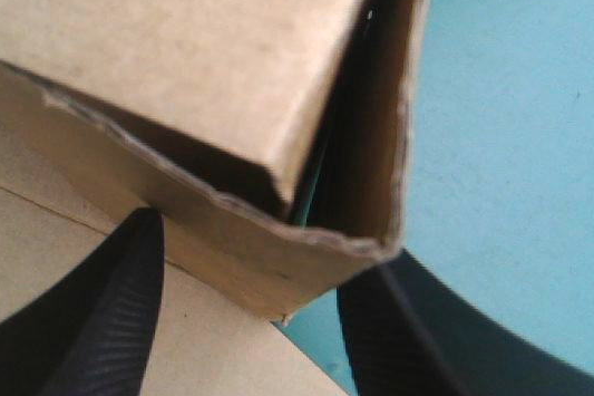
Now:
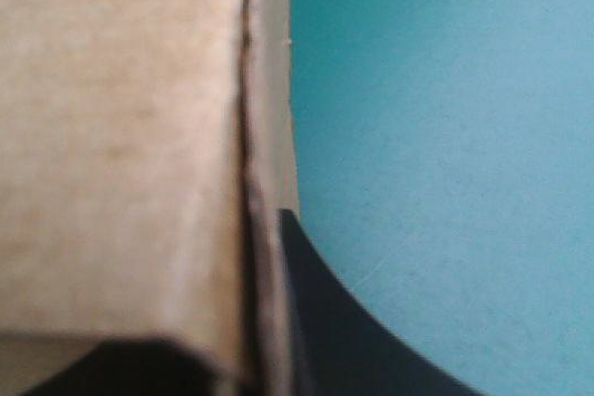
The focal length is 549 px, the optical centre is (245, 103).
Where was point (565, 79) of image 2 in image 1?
[570, 7]
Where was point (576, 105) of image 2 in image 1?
[570, 29]
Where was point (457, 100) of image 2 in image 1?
out of view
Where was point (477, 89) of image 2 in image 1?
out of view
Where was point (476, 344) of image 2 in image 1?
[421, 173]
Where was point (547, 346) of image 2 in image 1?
[474, 190]
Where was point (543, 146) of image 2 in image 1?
[530, 51]
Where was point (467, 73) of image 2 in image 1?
out of view
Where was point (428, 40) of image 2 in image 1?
out of view
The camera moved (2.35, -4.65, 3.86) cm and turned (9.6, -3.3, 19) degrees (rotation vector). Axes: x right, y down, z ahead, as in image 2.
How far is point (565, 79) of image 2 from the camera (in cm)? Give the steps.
Same point in image 1: (570, 7)
Lens distortion: small
Without the rotation = (570, 7) rotated by (-9.6, 3.3, -19) degrees = (568, -9)
Parallax in y = -9 − 79 = -88 px
Pixels from centre = -9 − 103 = -112 px
Depth = (focal length × move down − pixels from centre × move ahead) ÷ parallax = (549 × (-4.65) − (-112) × 3.86) ÷ (-88) = (-2552.85 − (-432.32)) ÷ (-88) = -2120.53 ÷ (-88) = 24.1 cm
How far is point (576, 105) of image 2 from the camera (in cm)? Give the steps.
Same point in image 1: (570, 29)
Lens distortion: small
Without the rotation = (570, 29) rotated by (-9.6, 3.3, -19) degrees = (577, 11)
Parallax in y = 11 − 105 = -94 px
Pixels from centre = 11 − 103 = -92 px
Depth = (focal length × move down − pixels from centre × move ahead) ÷ parallax = (549 × (-4.65) − (-92) × 3.86) ÷ (-94) = (-2552.85 − (-355.12)) ÷ (-94) = -2197.73 ÷ (-94) = 23.4 cm
